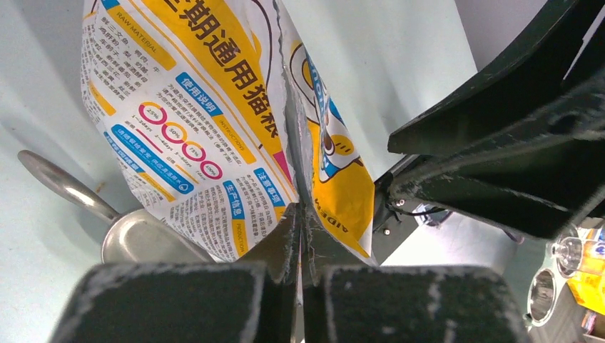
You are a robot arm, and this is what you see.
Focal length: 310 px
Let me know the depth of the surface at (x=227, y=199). 23.6 cm
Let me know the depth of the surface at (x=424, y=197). 16.6 cm
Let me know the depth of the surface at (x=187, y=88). 18.4 cm
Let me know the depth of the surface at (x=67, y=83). 30.5 cm
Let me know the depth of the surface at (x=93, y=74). 18.9 cm
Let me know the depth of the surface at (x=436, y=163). 15.2 cm
